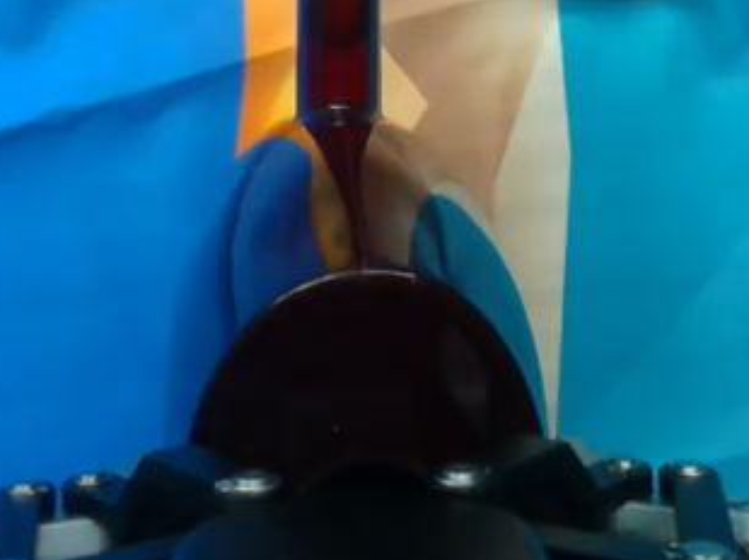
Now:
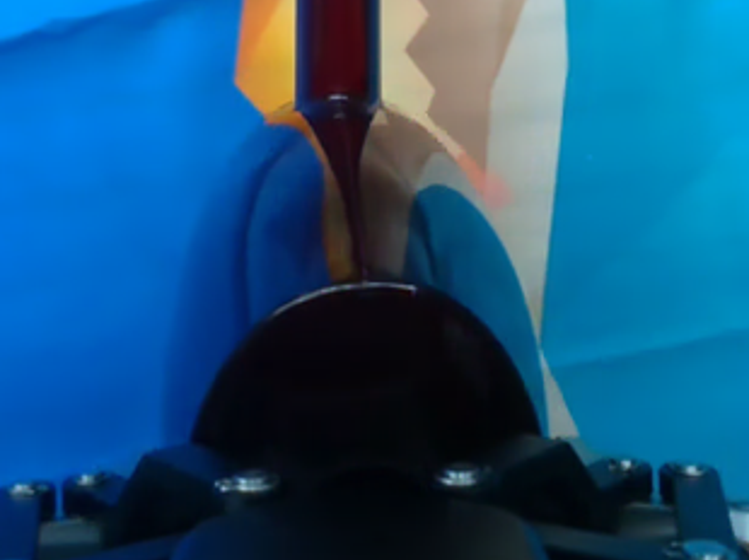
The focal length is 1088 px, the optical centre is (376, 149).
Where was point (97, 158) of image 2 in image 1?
[93, 256]
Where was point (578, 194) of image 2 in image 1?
[589, 295]
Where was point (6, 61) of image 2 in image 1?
[4, 154]
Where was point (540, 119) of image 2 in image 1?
[545, 213]
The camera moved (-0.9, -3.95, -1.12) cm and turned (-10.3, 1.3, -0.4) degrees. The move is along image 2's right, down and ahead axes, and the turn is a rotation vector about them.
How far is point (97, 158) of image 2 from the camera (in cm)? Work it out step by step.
Match in image 1: (93, 256)
Lens distortion: small
Corrected for the turn = (93, 256) rotated by (10.3, -1.3, 0.4) degrees = (67, 58)
Disparity in y = 58 − 158 = -100 px
Pixels from centre = 58 − 149 = -91 px
Depth = (focal length × move down − pixels from centre × move ahead) ÷ disparity = (1088 × (-3.95) − (-91) × (-1.12)) ÷ (-100) = (-4297.6 − 101.92) ÷ (-100) = -4399.52 ÷ (-100) = 44.0 cm
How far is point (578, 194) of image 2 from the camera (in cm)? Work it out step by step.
Match in image 1: (589, 295)
Lens distortion: small
Corrected for the turn = (589, 295) rotated by (10.3, -1.3, 0.4) degrees = (562, 100)
Disparity in y = 100 − 194 = -94 px
Pixels from centre = 100 − 149 = -49 px
Depth = (focal length × move down − pixels from centre × move ahead) ÷ disparity = (1088 × (-3.95) − (-49) × (-1.12)) ÷ (-94) = (-4297.6 − 54.88) ÷ (-94) = -4352.48 ÷ (-94) = 46.3 cm
